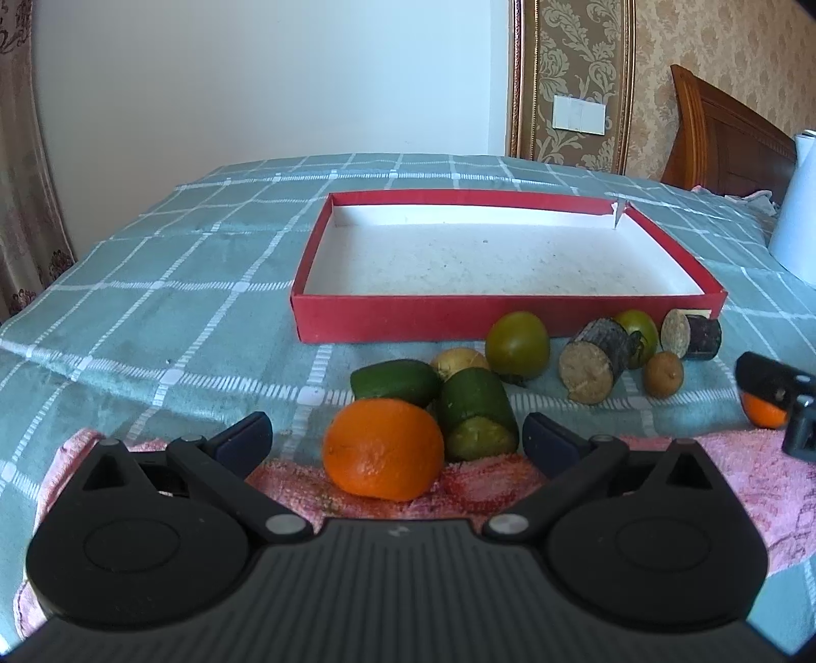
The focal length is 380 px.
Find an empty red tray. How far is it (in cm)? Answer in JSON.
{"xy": [433, 311], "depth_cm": 20.6}
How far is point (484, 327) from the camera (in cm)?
21.2
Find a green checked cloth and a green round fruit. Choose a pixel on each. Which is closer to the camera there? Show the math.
Green checked cloth: pixel (153, 316), depth ≈ 25.0 cm
Green round fruit: pixel (517, 344), depth ≈ 18.4 cm
Comparison: 18.4 < 25.0
Closer: green round fruit
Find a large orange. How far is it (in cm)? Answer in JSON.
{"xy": [383, 455], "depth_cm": 11.7}
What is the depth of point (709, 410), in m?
0.165
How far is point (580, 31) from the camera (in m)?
0.666
